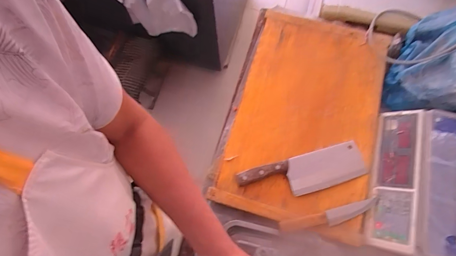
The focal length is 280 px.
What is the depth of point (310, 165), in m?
0.655
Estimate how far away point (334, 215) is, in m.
0.629
